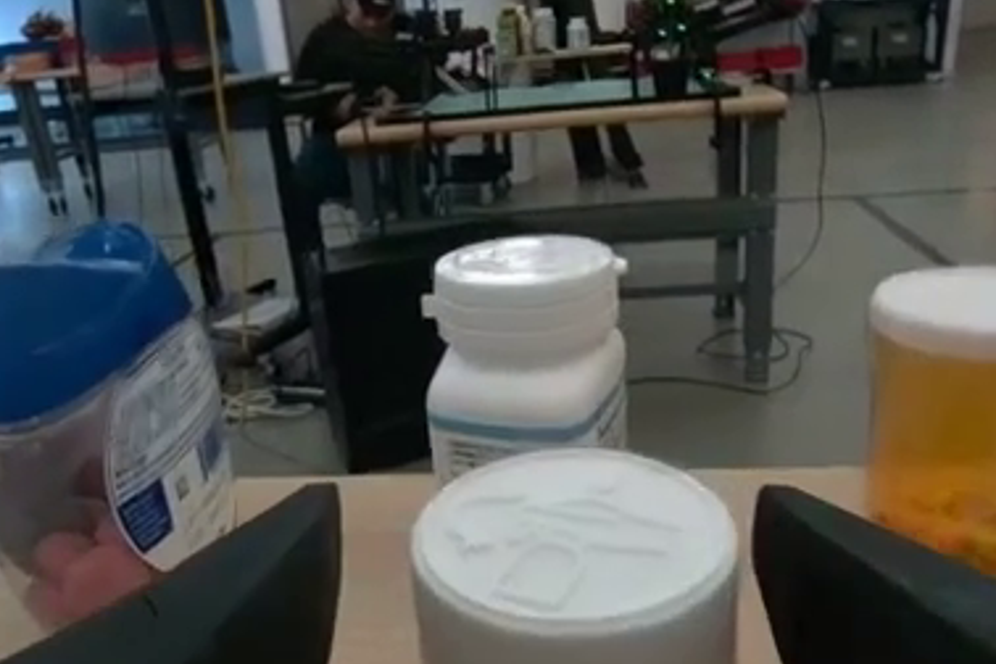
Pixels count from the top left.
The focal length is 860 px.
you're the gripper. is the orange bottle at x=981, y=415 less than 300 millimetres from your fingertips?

Yes.

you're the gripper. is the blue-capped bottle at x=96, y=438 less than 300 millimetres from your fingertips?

Yes.

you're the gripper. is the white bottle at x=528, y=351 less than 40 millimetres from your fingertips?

No.

